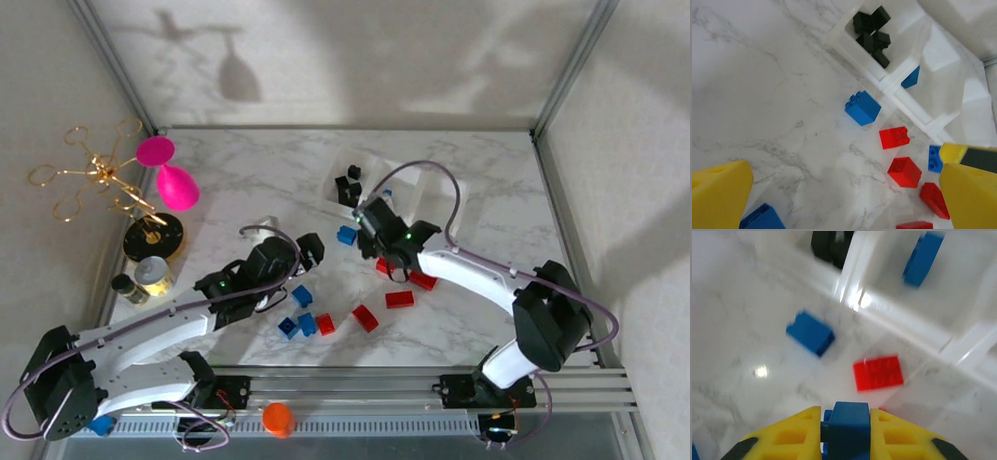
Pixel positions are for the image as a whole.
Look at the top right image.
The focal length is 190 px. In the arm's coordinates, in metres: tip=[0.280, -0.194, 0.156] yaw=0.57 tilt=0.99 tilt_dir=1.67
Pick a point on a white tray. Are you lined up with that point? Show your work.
White tray: at (894, 93)
Going straight down, the gripper lands at: (772, 173)
Gap right in the image ≈ 0.168 m
Gap up in the image ≈ 0.129 m
Image right, in the arm's axes = (cos(yaw), sin(yaw)) = (cos(0.57), sin(0.57)) = (0.842, 0.540)
Image up, in the arm's axes = (-sin(yaw), cos(yaw)) = (-0.540, 0.842)
Move = gap right · image right + gap up · image up = 0.168 · (0.842, 0.540) + 0.129 · (-0.540, 0.842) = (0.072, 0.199) m
New position = tip + move = (0.280, -0.194) + (0.072, 0.199) = (0.352, 0.005) m
Length of the move = √(0.072² + 0.199²) = 0.212 m
Lined up (within 0.02 m)? 0.212 ≥ 0.02, so no
